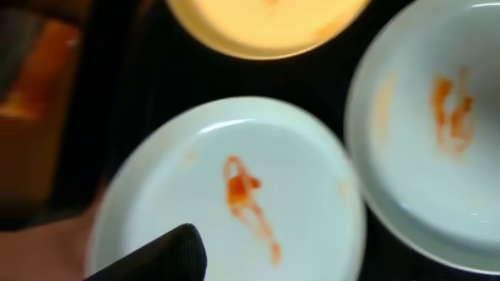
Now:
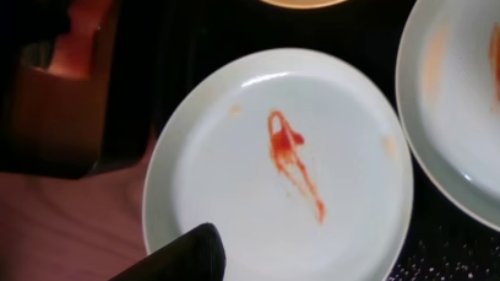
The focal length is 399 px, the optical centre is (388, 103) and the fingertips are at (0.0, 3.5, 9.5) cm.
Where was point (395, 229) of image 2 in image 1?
[348, 267]
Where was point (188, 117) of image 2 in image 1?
[143, 163]
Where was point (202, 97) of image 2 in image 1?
[159, 144]
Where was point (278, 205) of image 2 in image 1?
[233, 249]
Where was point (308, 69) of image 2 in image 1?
[265, 116]
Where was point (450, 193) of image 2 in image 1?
[399, 230]
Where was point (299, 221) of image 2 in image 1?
[254, 263]
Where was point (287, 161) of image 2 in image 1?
[243, 205]
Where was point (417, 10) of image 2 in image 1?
[367, 63]
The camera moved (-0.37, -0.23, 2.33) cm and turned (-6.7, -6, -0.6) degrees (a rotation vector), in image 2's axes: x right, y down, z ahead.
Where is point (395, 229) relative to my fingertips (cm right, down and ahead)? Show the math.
Match in image 1: (348, 267)
Lens distortion: small
With the camera's turn undone = (348, 267) rotated by (6.7, 6, 0.6) degrees = (389, 214)
Parallax in y = 214 - 229 = -15 px
Pixels from centre = 214 - 103 = 111 px
Depth = (focal length * move down - pixels from centre * move ahead) / parallax = (399 * (-0.23) - 111 * 2.33) / (-15) = (-91.77 - 258.63) / (-15) = -350.4 / (-15) = 23.4 cm
Right of the camera = (x - centre x) * depth / focal length = (395 - 388) * 23.4 / 399 = 0.4 cm
Down from the camera = (y - centre y) * depth / focal length = (229 - 103) * 23.4 / 399 = 7.4 cm
Offset = (right, down, depth) - fingertips = (0.4, 7.4, 23.4) - (0.0, 3.5, 9.5) = (0.4, 3.9, 13.9) cm
Between the fingers? no
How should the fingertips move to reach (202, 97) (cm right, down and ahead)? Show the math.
Match in image 1: (159, 144)
Lens distortion: small, but the point shifts too little to triangulate reliably
Depth ≈ 27.8 cm
Right of the camera = (x - centre x) * depth / focal length = (202 - 388) * 27.8 / 399 = -13.0 cm
Down from the camera = (y - centre y) * depth / focal length = (97 - 103) * 27.8 / 399 = -0.4 cm
Offset = (right, down, depth) - fingertips = (-13.0, -0.4, 27.8) - (0.0, 3.5, 9.5) = (-13.0, -3.9, 18.3) cm
Between the fingers? no
